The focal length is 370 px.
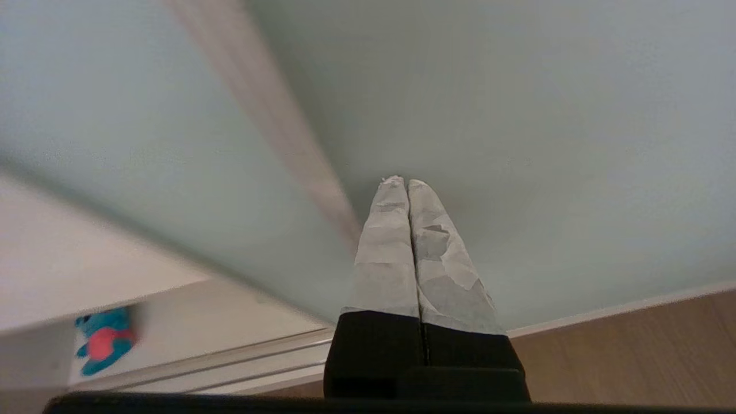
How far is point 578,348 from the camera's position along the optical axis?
2.728 ft

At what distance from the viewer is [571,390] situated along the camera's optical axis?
79.6cm

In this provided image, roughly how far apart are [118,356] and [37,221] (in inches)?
18.97

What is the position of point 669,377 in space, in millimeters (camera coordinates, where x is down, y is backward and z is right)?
(360, -780, 633)

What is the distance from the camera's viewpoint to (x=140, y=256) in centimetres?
46.5

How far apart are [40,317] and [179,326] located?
0.472 metres

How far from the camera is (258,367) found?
83.3 cm

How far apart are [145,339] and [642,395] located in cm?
112.2

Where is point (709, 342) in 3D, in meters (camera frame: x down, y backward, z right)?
(0.292, -0.800, 0.736)

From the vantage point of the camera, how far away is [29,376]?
2.659 ft

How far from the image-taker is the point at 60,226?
502 mm

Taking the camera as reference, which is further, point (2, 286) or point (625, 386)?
point (625, 386)

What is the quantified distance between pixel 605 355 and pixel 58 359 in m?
1.271

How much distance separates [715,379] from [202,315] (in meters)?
1.137

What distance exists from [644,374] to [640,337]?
0.077 m

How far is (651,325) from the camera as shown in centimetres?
83.3

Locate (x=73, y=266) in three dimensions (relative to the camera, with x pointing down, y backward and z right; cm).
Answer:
(7.5, -47.3, -38.4)

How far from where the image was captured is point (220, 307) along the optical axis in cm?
89.8

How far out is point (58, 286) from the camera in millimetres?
463

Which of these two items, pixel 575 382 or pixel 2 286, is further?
pixel 575 382
